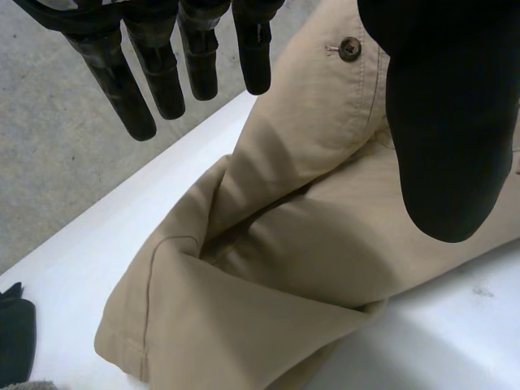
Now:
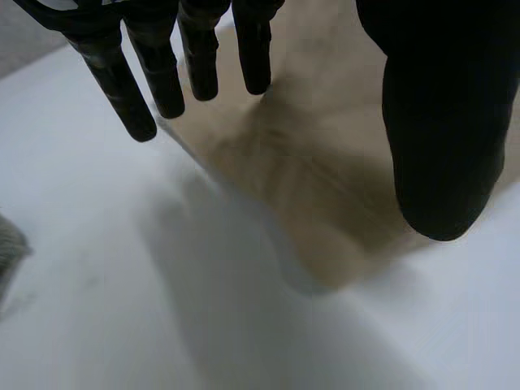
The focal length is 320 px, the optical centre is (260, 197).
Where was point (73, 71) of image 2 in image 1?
[125, 211]
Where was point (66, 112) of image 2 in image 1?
[117, 259]
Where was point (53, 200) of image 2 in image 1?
[101, 363]
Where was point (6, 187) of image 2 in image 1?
[67, 346]
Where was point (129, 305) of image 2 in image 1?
out of view
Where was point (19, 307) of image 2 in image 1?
out of view
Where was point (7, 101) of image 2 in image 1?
[75, 245]
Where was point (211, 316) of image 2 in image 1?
out of view
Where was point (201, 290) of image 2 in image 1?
out of view
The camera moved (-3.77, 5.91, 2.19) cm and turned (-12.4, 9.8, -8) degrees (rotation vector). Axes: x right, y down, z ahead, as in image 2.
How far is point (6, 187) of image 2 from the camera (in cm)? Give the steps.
In image 1: (67, 346)
Lens distortion: small
With the camera's turn undone = (67, 346) rotated by (12.4, -9.8, 8) degrees = (-16, 249)
Parallax in y = 249 - 187 = 62 px
Pixels from centre = 249 - 197 = 52 px
Depth = (focal length * move down - pixels from centre * move ahead) / parallax = (320 * 5.91 - 52 * 2.19) / 62 = (1891.2 - 113.88) / 62 = 1777.32 / 62 = 28.7 cm
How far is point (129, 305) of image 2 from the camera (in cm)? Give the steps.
In image 1: out of view, so can't triangulate
Depth by eye ≈ 17.0 cm
